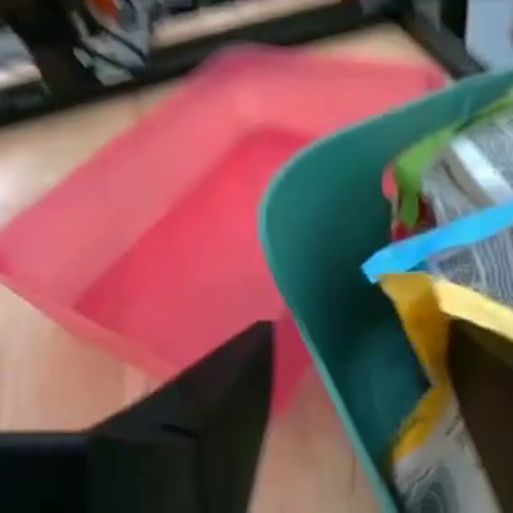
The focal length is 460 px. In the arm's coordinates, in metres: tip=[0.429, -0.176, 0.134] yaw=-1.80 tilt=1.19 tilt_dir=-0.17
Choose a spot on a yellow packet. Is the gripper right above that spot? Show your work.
Yellow packet: at (429, 325)
Going straight down, the gripper lands at: (373, 437)
Gap right in the image ≈ 0.016 m
Gap up in the image ≈ 0.000 m
Image right, in the arm's axes = (cos(yaw), sin(yaw)) = (cos(-1.80), sin(-1.80)) = (-0.227, -0.974)
Image up, in the arm's axes = (-sin(yaw), cos(yaw)) = (0.974, -0.227)
Move = gap right * image right + gap up * image up = 0.016 * (-0.227, -0.974) + 0.000 * (0.974, -0.227) = (-0.004, -0.016) m
Goal = tip + move = (0.429, -0.176) + (-0.004, -0.016) = (0.425, -0.192) m
Distance to move = sqrt((-0.004)^2 + (-0.016)^2) = 0.016 m
Lined up (within 0.02 m)? 0.016 < 0.02, so yes
